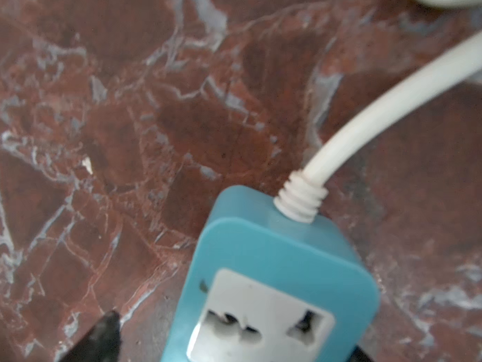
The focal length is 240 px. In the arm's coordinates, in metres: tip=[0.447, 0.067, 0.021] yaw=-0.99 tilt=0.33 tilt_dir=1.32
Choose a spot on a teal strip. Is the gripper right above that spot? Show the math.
Teal strip: pixel (266, 303)
Going straight down, the gripper lands at: (208, 322)
Offset right in the image ≈ 0.020 m
Offset up in the image ≈ 0.026 m
Image right, in the arm's axes = (cos(yaw), sin(yaw)) = (cos(-0.99), sin(-0.99)) = (0.549, -0.836)
Image up, in the arm's axes = (-sin(yaw), cos(yaw)) = (0.836, 0.549)
Move = offset right × image right + offset up × image up = 0.020 × (0.549, -0.836) + 0.026 × (0.836, 0.549) = (0.033, -0.002) m
New position = tip + move = (0.447, 0.067) + (0.033, -0.002) = (0.480, 0.065) m
Length of the move = √(0.033² + (-0.002)²) = 0.033 m
Lined up (within 0.02 m)? 0.033 ≥ 0.02, so no
